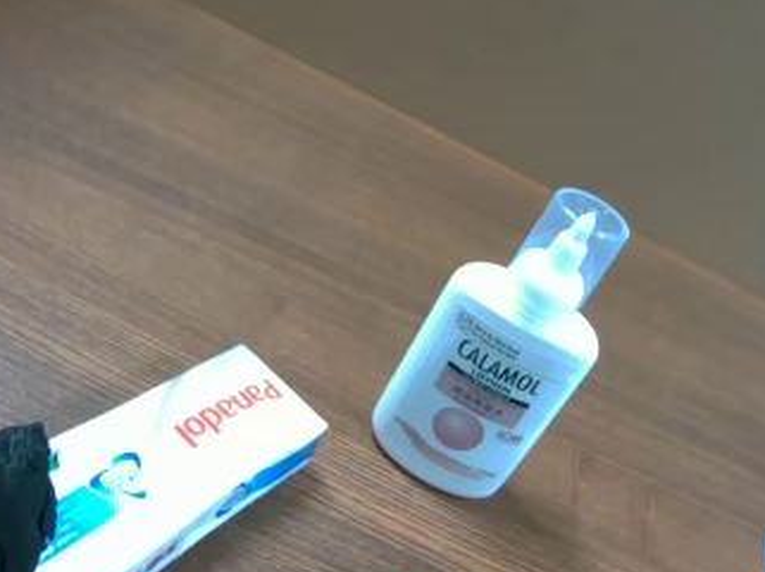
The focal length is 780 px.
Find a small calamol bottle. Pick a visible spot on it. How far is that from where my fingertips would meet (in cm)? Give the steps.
Where the fingertips would meet: pixel (423, 466), depth ≈ 9.5 cm
Small calamol bottle: pixel (501, 375), depth ≈ 28.9 cm
Forward = object depth - fingertip depth = 28.9 - 9.5 = 19.4 cm
Right of the fingertips ≈ 2.7 cm
Down from the fingertips ≈ 3.4 cm
Straight-line distance = √(forward² + right² + down²) = √(19.4² + 2.7² + 3.4²) = 19.9 cm
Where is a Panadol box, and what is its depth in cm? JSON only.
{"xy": [179, 454], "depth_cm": 25.1}
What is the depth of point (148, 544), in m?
0.225
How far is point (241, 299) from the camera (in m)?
0.369
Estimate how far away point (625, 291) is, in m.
0.543
